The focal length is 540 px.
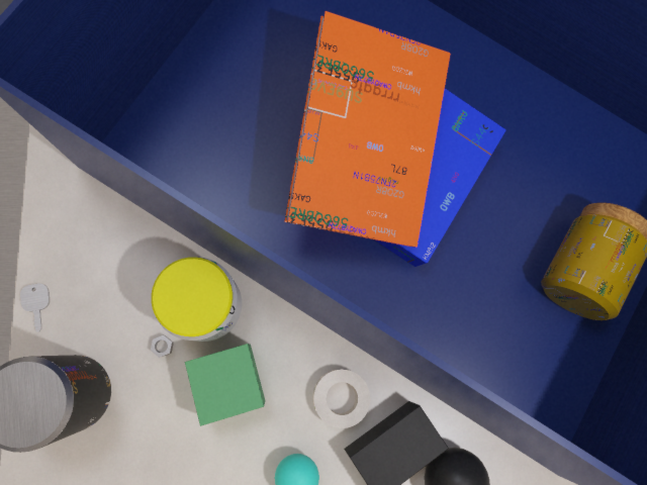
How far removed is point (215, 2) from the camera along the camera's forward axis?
0.627 meters

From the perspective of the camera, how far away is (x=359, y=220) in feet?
1.691

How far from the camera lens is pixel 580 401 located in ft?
1.879

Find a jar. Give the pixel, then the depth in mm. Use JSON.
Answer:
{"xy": [597, 261], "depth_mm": 526}

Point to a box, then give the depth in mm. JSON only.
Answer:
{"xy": [396, 447], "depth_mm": 508}

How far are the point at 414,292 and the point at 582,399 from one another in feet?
0.689

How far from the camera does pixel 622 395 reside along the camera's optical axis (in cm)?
53.1

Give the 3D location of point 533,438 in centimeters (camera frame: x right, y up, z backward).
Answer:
(15.5, -14.4, -39.8)

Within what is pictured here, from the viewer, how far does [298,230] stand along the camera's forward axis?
583 millimetres

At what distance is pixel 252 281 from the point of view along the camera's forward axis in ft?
1.876

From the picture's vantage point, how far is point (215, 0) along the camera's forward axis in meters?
0.628

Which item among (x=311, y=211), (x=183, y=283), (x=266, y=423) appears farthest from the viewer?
(x=266, y=423)

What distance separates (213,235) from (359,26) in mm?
247

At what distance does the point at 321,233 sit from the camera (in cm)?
58.5

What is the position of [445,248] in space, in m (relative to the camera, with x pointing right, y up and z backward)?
(0.134, -0.006, -0.593)

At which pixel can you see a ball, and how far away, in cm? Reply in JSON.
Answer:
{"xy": [296, 471], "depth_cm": 50.1}

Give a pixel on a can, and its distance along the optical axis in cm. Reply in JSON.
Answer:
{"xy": [50, 399], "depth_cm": 43.1}

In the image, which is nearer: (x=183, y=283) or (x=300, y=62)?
(x=183, y=283)

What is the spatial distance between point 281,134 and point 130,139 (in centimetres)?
16.3

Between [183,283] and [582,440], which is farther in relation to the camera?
[582,440]

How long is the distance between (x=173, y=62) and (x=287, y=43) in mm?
131
